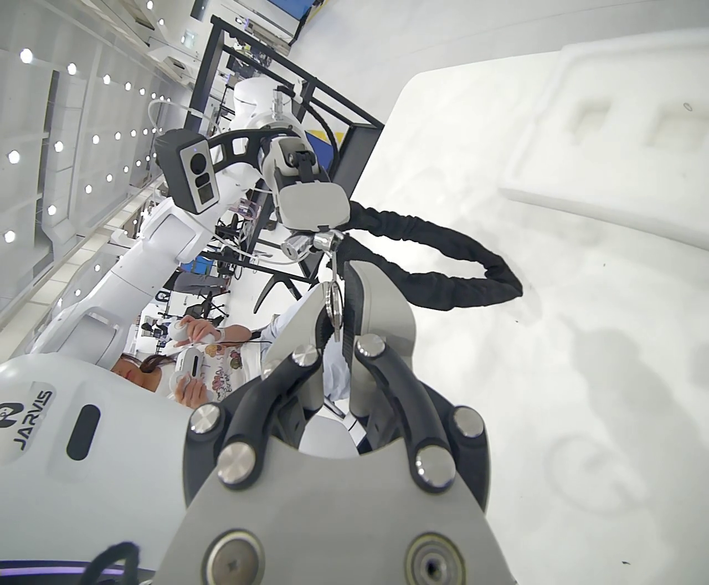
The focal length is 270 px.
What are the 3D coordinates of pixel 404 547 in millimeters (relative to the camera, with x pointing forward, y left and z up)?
(46, -12, -51)

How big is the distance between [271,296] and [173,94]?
5557mm

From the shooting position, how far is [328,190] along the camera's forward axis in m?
0.226

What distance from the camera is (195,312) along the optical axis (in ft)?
11.931

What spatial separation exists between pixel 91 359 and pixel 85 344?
26 millimetres

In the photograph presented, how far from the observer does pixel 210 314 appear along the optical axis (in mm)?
3908

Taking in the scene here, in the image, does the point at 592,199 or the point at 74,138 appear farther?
the point at 74,138

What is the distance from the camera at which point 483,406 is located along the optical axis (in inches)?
13.59

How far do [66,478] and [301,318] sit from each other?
0.384m

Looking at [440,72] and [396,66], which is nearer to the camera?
[440,72]

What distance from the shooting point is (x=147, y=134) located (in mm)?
5537

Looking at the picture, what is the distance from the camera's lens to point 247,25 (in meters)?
4.111

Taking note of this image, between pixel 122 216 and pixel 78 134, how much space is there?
1.699 m

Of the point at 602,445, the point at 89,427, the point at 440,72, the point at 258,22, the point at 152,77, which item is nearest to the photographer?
the point at 602,445

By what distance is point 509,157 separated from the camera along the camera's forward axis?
39.2 centimetres

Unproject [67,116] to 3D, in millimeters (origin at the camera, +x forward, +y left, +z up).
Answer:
(3851, 4387, 2588)

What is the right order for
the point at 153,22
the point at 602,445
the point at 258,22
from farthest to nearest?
the point at 153,22
the point at 258,22
the point at 602,445

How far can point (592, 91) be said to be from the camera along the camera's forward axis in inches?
11.11

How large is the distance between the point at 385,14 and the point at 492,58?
1.745m

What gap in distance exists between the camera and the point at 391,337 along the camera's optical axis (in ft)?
0.329

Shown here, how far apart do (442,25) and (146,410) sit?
2.352 metres

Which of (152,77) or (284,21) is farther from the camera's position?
(152,77)

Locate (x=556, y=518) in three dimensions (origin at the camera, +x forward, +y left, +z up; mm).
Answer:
(246, -230, -257)
